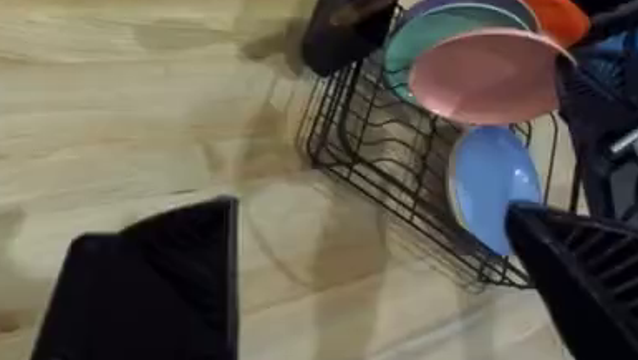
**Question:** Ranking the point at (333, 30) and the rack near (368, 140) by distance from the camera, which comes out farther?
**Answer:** The rack near (368, 140) is deeper.

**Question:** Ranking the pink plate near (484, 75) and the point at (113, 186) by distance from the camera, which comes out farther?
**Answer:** The pink plate near (484, 75) is deeper.

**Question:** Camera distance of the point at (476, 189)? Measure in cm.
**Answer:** 84.3 cm.

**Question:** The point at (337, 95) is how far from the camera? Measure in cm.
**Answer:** The depth is 74.3 cm.

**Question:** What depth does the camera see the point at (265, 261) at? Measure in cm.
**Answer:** Maybe 64.6 cm.

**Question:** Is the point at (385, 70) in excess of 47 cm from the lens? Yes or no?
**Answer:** yes

